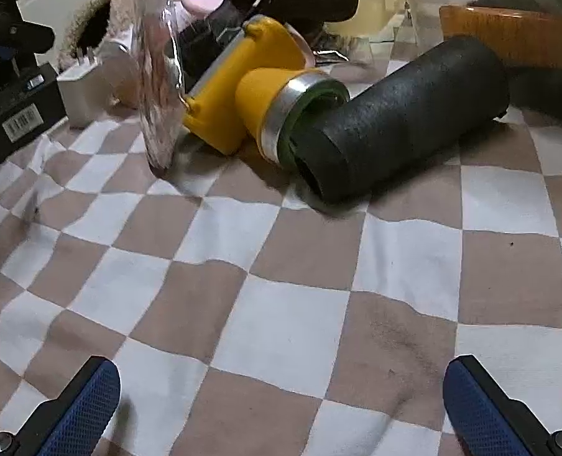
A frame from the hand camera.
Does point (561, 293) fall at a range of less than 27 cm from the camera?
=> yes
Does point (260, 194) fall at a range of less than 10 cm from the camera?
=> no
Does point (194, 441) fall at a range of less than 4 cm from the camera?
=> no
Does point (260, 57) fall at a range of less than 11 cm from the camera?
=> no
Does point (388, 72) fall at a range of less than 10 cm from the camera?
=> no
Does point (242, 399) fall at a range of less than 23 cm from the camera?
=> yes
